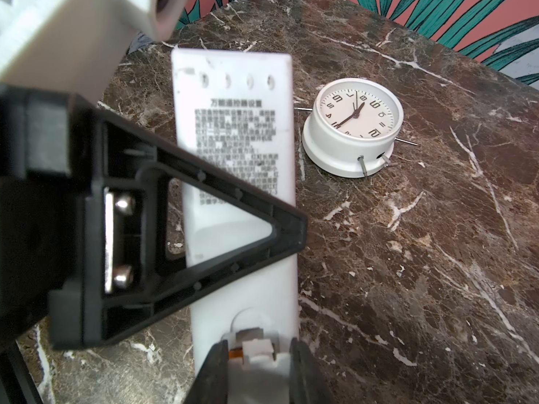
Any idea how wide the white clock is? Use mm. -> 97 mm.
